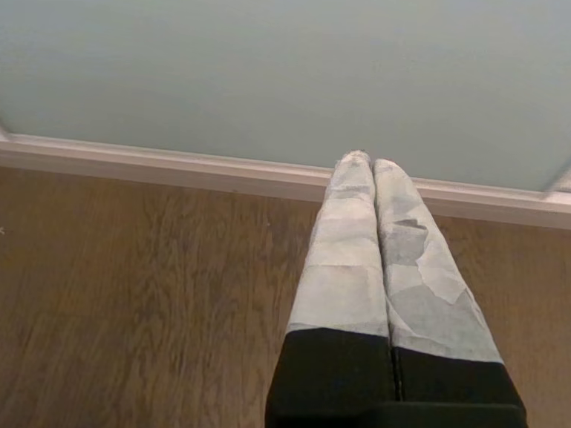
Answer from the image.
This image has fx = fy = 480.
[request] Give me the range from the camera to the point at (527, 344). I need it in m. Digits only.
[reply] 0.662
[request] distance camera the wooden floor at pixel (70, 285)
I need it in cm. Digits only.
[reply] 71.3
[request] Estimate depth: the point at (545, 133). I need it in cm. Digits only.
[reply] 54.1
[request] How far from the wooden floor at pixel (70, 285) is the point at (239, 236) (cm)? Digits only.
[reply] 24.9
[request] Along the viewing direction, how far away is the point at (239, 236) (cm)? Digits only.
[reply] 73.6
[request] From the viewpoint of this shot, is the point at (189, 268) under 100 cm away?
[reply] yes
